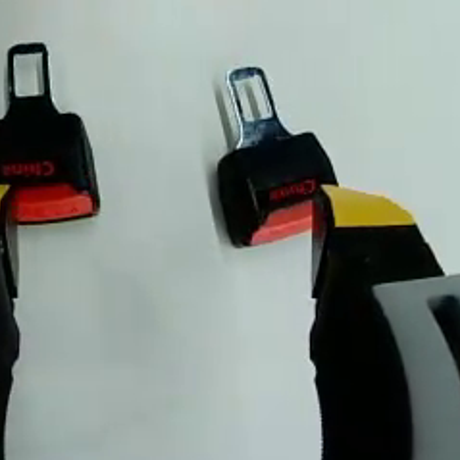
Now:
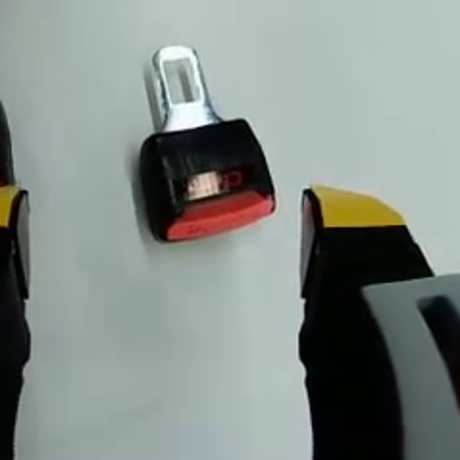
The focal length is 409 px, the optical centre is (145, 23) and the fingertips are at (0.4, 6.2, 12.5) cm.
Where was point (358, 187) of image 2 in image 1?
[372, 190]
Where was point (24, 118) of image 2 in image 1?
[102, 139]
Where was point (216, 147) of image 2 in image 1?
[290, 159]
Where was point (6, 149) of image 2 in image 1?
[92, 170]
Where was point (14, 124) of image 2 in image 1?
[95, 145]
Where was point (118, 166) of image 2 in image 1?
[197, 180]
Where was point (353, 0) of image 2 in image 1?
[392, 18]
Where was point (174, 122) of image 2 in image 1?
[249, 137]
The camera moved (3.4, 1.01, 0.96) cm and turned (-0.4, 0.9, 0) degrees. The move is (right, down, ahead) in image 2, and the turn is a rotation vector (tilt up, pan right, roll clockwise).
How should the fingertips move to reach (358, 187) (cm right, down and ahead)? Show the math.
In image 1: (372, 190)
Lens distortion: too large to triangulate
Depth by eye ≈ 18.1 cm
Right of the camera ≈ 11.2 cm
Down from the camera ≈ 8.6 cm
Offset = (right, down, depth) - fingertips = (11.2, 8.6, 18.1) - (0.4, 6.2, 12.5) = (10.8, 2.4, 5.6) cm
Is that point where the fingertips would close? no
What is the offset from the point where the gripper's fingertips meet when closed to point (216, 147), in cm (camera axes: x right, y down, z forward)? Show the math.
In image 1: (290, 159)
Lens distortion: too large to triangulate
Depth by eye ≈ 16.1 cm
Right of the camera ≈ 2.9 cm
Down from the camera ≈ 5.1 cm
Offset = (right, down, depth) - fingertips = (2.9, 5.1, 16.1) - (0.4, 6.2, 12.5) = (2.5, -1.1, 3.6) cm
Is that point where the fingertips would close? no
